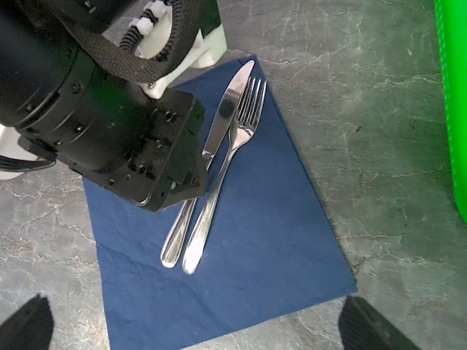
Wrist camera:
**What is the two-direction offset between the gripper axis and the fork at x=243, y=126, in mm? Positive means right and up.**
(47, -30)

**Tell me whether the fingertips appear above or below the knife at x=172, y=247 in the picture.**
Below

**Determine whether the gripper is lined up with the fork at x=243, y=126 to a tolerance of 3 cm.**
No

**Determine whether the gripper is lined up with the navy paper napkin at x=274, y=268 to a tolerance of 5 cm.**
No

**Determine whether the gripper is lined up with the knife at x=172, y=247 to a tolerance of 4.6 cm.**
No

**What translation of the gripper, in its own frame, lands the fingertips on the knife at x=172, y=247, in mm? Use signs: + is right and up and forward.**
(-16, -111, 137)

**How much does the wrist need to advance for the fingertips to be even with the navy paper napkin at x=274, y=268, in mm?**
110

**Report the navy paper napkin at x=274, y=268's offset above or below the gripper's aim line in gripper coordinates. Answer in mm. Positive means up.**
-105

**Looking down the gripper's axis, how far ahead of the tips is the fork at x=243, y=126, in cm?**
19.1

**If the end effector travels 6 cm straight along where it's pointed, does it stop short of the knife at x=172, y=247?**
Yes

